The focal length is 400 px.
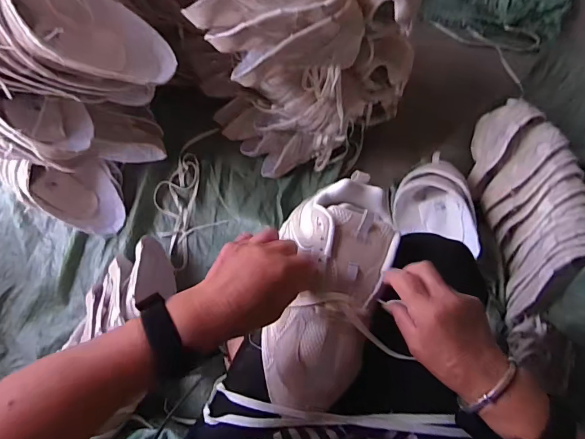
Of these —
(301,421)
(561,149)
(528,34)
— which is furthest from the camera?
(528,34)

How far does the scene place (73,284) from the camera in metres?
0.879

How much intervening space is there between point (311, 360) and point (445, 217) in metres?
0.582

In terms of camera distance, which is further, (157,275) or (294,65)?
(157,275)

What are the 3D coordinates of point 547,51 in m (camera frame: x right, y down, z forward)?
(0.689, -0.453, 1.078)

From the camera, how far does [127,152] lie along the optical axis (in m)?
0.897

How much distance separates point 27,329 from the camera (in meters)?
0.847

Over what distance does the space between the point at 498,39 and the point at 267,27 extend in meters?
0.822

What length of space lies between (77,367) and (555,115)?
4.171 feet

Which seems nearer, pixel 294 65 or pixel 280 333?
pixel 280 333

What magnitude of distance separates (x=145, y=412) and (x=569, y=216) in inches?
35.86

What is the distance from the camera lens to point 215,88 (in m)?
0.910

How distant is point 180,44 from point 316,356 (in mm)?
757

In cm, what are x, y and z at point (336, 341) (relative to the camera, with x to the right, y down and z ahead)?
(4.5, 12.6, 41.1)

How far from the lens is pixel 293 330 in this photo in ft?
1.418

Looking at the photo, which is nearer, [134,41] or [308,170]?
[134,41]

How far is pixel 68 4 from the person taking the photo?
0.587 m

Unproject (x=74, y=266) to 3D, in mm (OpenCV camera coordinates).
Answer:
(-483, 104, 883)

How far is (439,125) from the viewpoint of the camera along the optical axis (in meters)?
1.158

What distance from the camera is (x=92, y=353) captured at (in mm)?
304

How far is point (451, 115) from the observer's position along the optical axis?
1.130 m

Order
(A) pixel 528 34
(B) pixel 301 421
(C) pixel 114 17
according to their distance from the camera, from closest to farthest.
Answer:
(B) pixel 301 421 → (C) pixel 114 17 → (A) pixel 528 34

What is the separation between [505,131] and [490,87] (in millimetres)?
239
